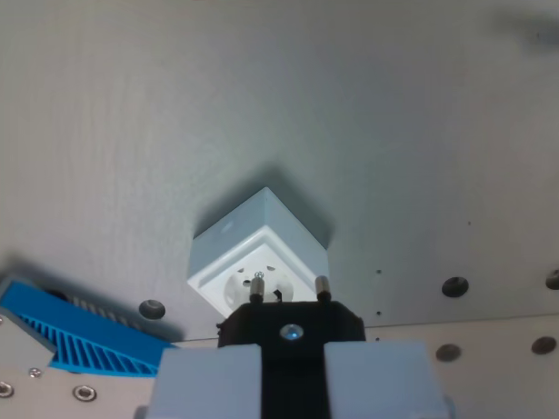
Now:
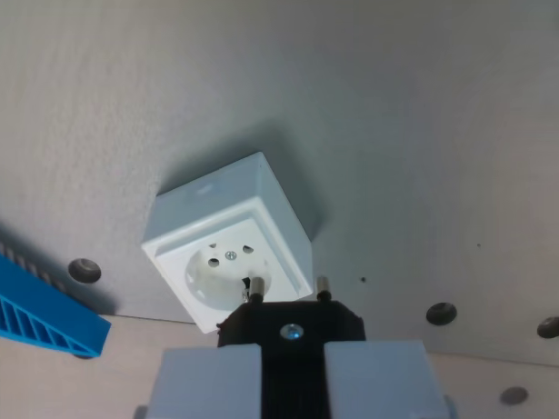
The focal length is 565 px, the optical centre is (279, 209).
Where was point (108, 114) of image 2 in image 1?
[142, 184]
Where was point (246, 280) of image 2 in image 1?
[277, 292]
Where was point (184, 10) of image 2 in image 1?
[180, 94]
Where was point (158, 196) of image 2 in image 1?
[194, 239]
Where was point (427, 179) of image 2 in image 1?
[408, 178]
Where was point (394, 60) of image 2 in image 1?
[353, 92]
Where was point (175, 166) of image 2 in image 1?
[202, 212]
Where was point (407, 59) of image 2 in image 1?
[364, 89]
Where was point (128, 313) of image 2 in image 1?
[193, 337]
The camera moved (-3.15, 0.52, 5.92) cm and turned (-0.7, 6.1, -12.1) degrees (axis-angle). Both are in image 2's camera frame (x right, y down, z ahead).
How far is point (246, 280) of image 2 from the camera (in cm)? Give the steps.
Same point in image 1: (277, 292)
Lens distortion: small
Without the rotation = (277, 292) rotated by (0.7, -6.1, 12.1) degrees = (200, 277)
Shift in x = 200 − 246 = -46 px
Pixels from centre = 200 − 279 = -79 px
Depth = (focal length × move right − pixels from centre × move ahead) / shift = (565 × (-3.15) − (-79) × 5.92) / (-46) = (-1779.75 − (-467.68)) / (-46) = -1312.07 / (-46) = 28.5 cm
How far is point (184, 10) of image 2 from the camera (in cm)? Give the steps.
Same point in image 1: (180, 94)
Lens distortion: small
Without the rotation = (180, 94) rotated by (0.7, -6.1, 12.1) degrees = (145, 59)
Shift in y = 59 − 10 = 49 px
Pixels from centre = 59 − 209 = -150 px
Depth = (focal length × move down − pixels from centre × move ahead) / shift = (565 × 0.52 − (-150) × 5.92) / 49 = (293.8 − (-888)) / 49 = 1181.8 / 49 = 24.1 cm
